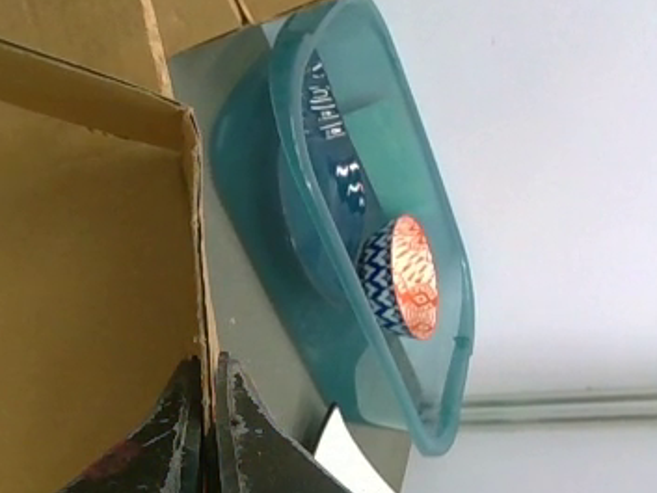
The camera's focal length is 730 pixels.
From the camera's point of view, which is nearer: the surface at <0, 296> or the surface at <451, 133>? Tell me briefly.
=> Going with the surface at <0, 296>.
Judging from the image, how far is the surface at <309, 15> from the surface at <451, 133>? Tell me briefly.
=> Straight line: 0.21 meters.
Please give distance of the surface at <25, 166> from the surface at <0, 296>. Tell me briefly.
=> The distance is about 0.03 meters.
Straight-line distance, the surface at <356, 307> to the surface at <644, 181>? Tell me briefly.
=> Looks like 0.32 meters.
